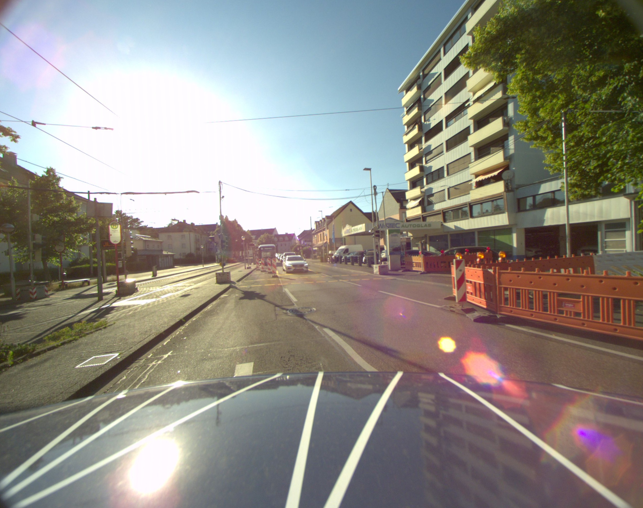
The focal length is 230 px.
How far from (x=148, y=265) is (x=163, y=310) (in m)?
44.7

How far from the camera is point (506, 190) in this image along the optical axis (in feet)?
63.4

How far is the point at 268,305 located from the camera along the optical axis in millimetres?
7772

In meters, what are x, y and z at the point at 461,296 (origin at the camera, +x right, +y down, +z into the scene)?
(3.36, 1.01, 5.60)

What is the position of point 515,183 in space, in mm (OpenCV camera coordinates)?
(15821, -5750, 19082)

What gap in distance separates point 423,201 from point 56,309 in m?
32.8

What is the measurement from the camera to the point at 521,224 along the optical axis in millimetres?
18870

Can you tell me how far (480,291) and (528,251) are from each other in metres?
20.9

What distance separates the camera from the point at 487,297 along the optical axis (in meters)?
5.20

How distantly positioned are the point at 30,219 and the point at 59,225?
120 cm

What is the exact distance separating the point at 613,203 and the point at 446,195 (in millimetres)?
13650

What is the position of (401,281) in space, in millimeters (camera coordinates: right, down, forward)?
(4410, 1542, 12858)

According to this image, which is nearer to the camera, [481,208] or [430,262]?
[430,262]

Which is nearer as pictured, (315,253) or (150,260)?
(150,260)

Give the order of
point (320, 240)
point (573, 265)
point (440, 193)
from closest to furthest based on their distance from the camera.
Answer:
point (573, 265) → point (440, 193) → point (320, 240)

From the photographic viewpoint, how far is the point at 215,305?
8228 millimetres

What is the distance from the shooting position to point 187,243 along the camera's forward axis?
7540 centimetres

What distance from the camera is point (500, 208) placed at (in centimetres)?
2356

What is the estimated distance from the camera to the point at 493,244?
21.4 meters

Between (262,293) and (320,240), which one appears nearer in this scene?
(262,293)

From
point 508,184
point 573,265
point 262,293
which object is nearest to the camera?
point 573,265

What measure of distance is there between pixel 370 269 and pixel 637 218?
15.4 metres

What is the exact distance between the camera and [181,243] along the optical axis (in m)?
75.1
